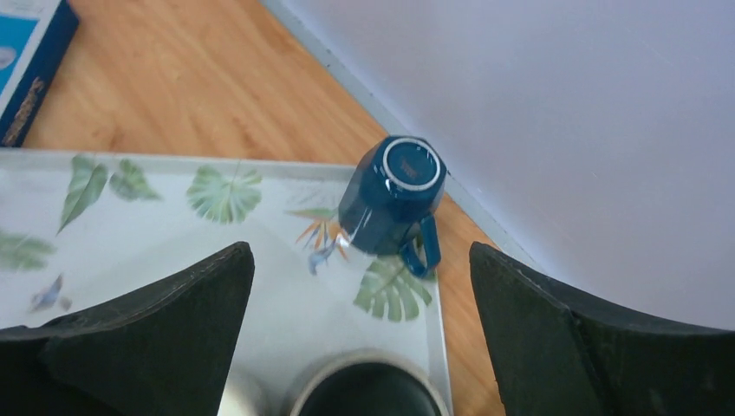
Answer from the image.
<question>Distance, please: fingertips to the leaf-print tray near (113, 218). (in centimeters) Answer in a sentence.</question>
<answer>The leaf-print tray sits 29.6 centimetres from the gripper's fingertips.</answer>
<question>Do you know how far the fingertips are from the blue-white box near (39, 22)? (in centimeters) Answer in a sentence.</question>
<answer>Right now, the blue-white box is 44.9 centimetres from the gripper tips.</answer>
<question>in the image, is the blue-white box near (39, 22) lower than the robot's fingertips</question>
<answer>No.</answer>
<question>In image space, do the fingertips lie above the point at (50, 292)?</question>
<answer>Yes.</answer>
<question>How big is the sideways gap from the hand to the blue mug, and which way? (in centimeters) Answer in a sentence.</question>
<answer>With respect to the gripper tips, the lateral displacement of the blue mug is 2.7 centimetres right.</answer>
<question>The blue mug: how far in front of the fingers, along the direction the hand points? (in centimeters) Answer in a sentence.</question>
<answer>For the fingertips to be even with the blue mug, the arm must advance 10.5 centimetres.</answer>
